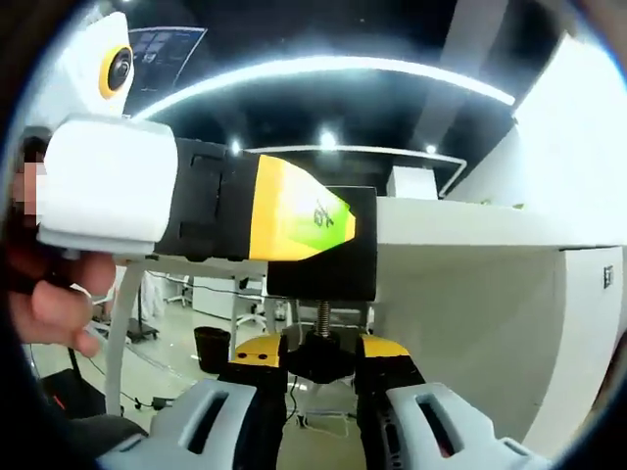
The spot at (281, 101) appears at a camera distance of 241.7 centimeters.
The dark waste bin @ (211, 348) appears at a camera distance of 104.7 centimeters.
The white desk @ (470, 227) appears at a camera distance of 8.9 centimeters.
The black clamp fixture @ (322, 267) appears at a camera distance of 9.0 centimeters.
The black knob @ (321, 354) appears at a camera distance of 9.6 centimeters.
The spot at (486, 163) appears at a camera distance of 250.8 centimeters.
